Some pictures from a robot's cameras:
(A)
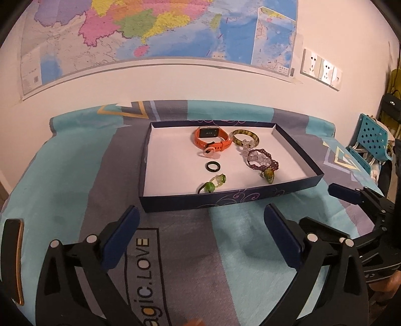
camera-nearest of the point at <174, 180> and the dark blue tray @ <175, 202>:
the dark blue tray @ <175, 202>
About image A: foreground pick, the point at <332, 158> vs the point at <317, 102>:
the point at <332, 158>
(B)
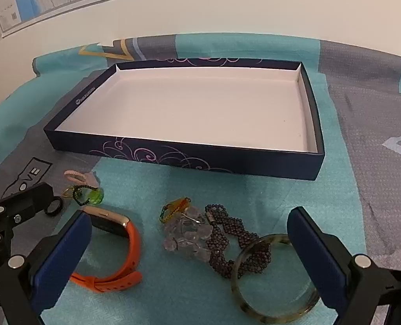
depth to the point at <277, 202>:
18.3 cm
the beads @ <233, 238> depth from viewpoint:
16.7 cm
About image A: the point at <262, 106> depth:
40.6 cm
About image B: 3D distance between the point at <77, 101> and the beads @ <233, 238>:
27.0 cm
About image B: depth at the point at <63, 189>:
21.5 cm
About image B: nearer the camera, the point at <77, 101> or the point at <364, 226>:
the point at <364, 226>
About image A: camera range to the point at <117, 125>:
35.3 cm
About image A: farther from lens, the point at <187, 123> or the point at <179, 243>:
the point at <187, 123>
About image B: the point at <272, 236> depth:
15.2 cm
